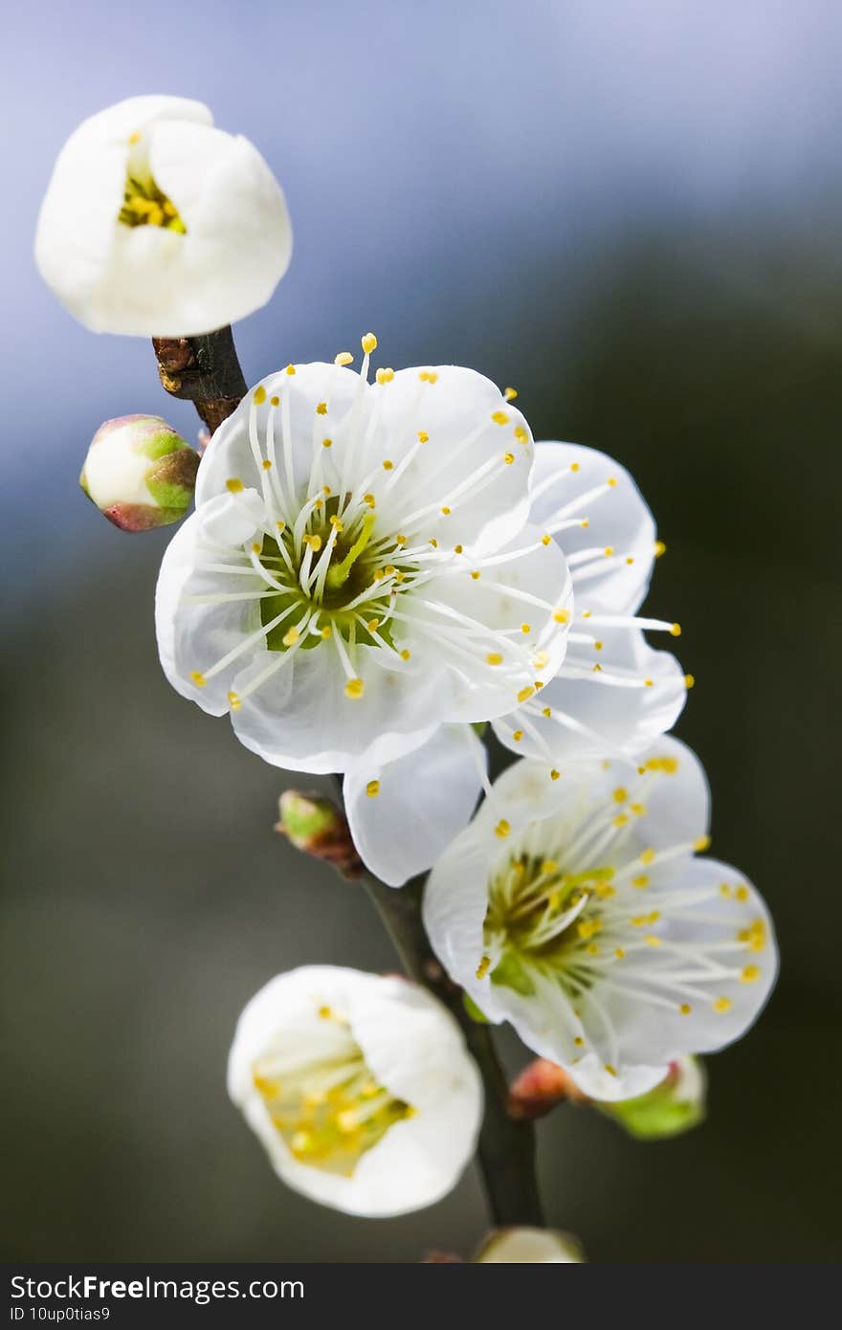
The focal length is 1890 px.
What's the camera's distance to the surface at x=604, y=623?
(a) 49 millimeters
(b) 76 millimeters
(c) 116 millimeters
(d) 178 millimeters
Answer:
c
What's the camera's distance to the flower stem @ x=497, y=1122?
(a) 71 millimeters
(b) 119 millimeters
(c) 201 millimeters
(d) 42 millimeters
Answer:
b
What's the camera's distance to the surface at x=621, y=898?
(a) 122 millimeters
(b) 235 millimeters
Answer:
a
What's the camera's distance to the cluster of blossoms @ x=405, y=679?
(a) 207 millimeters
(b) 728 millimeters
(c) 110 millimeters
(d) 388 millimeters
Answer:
c
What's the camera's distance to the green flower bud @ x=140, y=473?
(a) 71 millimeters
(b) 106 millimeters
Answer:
b
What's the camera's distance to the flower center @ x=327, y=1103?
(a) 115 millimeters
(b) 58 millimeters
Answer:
a
